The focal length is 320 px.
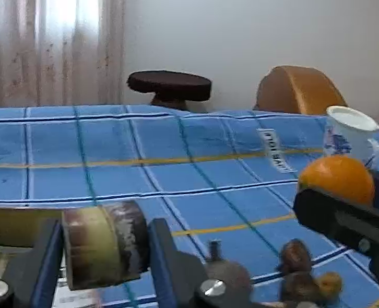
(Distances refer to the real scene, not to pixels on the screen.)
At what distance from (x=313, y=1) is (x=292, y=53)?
48.2 cm

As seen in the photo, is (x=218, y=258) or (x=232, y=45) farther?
(x=232, y=45)

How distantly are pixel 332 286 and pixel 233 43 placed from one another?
8.132 ft

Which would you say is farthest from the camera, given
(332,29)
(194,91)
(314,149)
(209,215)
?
(332,29)

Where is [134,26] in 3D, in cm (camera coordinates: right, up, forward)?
(-42.5, 107.5, 251.3)

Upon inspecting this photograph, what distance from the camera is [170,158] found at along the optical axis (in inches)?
18.24

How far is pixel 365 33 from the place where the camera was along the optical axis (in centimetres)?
232.7

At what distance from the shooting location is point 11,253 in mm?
237

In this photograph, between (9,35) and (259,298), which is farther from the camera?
(9,35)

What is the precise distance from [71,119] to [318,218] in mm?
396

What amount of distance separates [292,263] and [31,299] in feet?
0.800

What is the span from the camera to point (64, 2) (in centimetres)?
167.3

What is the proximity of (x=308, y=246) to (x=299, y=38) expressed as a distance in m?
2.467

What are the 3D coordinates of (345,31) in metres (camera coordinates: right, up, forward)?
(1.389, 0.981, 2.347)

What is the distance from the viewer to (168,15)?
2474 millimetres

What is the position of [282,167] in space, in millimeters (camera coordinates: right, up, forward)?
(157, -21, 517)

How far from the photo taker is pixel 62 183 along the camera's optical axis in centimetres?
36.8

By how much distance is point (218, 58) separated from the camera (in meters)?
2.555

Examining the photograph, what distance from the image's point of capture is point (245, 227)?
1.126ft

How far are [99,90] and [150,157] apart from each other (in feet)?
6.412

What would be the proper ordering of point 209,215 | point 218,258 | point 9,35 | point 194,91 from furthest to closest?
point 194,91
point 9,35
point 209,215
point 218,258

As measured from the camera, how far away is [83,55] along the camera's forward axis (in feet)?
6.583

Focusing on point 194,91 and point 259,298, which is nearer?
point 259,298
